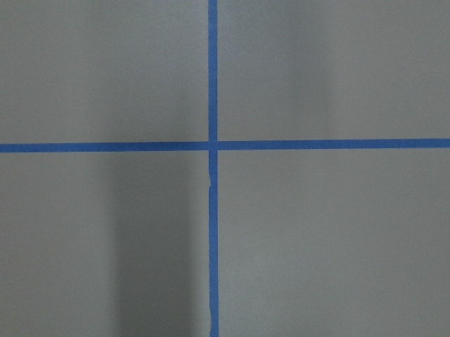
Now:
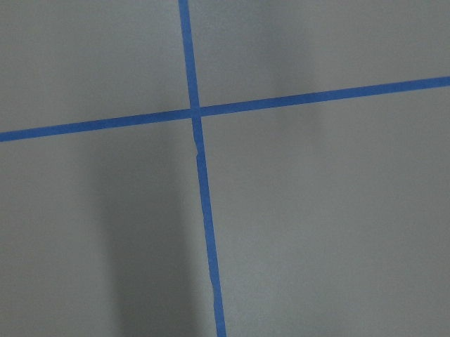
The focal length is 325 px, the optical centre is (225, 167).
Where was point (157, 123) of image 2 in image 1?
[174, 151]
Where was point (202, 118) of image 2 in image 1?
[219, 151]
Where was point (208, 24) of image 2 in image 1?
[234, 63]
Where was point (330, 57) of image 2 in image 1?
[348, 107]
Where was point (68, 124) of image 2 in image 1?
[89, 143]
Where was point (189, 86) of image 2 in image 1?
[210, 119]
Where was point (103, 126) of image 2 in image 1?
[122, 148]
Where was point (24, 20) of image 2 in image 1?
[58, 39]
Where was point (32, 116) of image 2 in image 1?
[55, 132]
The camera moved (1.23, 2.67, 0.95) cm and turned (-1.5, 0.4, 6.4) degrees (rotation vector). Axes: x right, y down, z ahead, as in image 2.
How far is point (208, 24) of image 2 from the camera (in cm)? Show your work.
Same point in image 1: (234, 63)
Lens distortion: small
Corrected for the turn = (234, 63) rotated by (1.5, -0.4, -6.4) degrees = (220, 53)
Disparity in y = 53 - 24 = 29 px
Pixels from centre = 53 - 167 = -114 px
Depth = (focal length * move down - pixels from centre * move ahead) / disparity = (325 * 2.67 - (-114) * 0.95) / 29 = (867.75 - (-108.3)) / 29 = 976.05 / 29 = 33.7 cm
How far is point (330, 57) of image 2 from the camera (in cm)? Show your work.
Same point in image 1: (348, 107)
Lens distortion: small
Corrected for the turn = (348, 107) rotated by (1.5, -0.4, -6.4) degrees = (338, 85)
Disparity in y = 85 - 57 = 28 px
Pixels from centre = 85 - 167 = -82 px
Depth = (focal length * move down - pixels from centre * move ahead) / disparity = (325 * 2.67 - (-82) * 0.95) / 28 = (867.75 - (-77.9)) / 28 = 945.65 / 28 = 33.8 cm
